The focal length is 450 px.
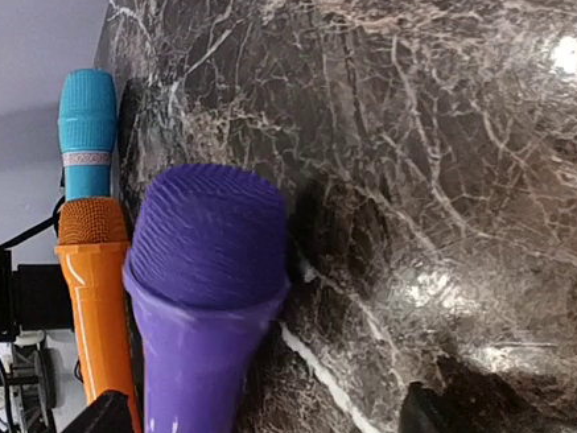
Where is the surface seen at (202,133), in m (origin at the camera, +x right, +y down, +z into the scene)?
(-0.038, -0.037, 0.198)

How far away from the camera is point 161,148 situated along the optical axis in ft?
0.784

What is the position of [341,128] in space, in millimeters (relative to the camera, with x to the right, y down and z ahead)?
(15, -25, 126)

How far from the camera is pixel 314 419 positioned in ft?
0.443

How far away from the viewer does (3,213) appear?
53.7 cm

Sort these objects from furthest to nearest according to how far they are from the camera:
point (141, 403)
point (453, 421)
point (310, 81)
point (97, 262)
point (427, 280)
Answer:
1. point (141, 403)
2. point (97, 262)
3. point (310, 81)
4. point (427, 280)
5. point (453, 421)

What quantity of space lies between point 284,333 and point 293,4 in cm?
11.1

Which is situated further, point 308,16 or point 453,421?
point 308,16

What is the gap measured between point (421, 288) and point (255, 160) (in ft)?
0.268

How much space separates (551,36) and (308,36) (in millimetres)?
81

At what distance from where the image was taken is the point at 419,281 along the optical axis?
10.5 cm

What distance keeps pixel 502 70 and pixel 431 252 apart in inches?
1.74

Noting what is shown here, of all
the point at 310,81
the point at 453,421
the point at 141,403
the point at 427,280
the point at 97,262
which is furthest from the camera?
the point at 141,403

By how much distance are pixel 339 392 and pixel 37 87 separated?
1.554 ft

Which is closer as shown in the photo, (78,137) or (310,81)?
(310,81)

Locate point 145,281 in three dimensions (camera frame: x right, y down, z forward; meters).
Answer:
(-0.038, 0.018, 0.117)

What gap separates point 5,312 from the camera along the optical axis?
320 millimetres

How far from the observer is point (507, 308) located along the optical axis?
86 millimetres

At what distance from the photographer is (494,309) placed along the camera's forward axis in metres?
0.088

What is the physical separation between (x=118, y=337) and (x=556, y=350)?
0.245 metres

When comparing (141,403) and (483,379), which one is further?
(141,403)

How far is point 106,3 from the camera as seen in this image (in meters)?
0.402

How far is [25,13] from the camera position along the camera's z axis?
373mm
